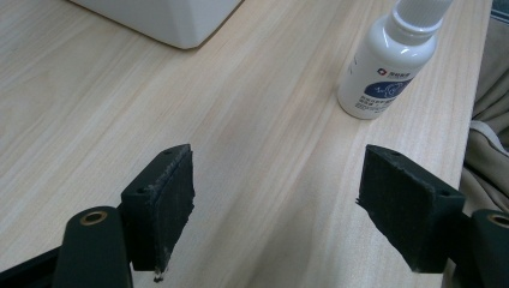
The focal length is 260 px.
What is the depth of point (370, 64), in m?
0.120
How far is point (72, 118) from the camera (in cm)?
15.6
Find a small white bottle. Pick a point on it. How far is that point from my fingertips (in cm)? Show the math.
Where the fingertips would meet: at (276, 161), depth ≈ 11.4 cm
Small white bottle: at (396, 48), depth ≈ 11.0 cm
Ahead = object depth − fingertip depth = 11.0 − 11.4 = -0.4 cm
Right of the fingertips ≈ 5.1 cm
Down from the fingertips ≈ -4.8 cm
Straight-line distance = √(ahead² + right² + down²) = √((-0.4)² + 5.1² + (-4.8)²) = 7.0 cm
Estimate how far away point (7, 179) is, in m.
0.141
